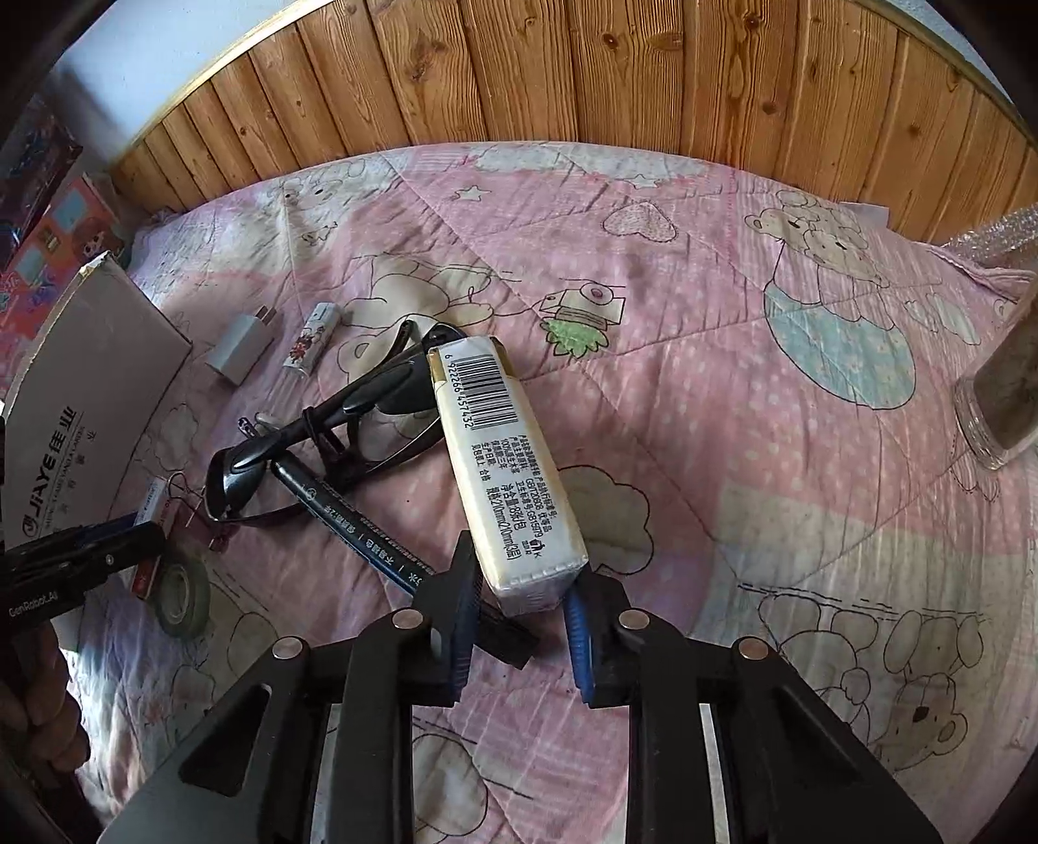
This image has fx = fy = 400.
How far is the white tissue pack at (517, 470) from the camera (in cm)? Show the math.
Real span ~ 2.4 cm
Edges: (459, 489), (552, 460)
Span in the image = sqrt((552 - 459)**2 + (489 - 460)**2) = 97 px
Distance from the camera = focal length * real span / span in the image = 400 * 2.4 / 97 = 9.9 cm
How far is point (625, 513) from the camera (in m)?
0.143
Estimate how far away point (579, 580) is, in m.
0.094
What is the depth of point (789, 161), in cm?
22.3
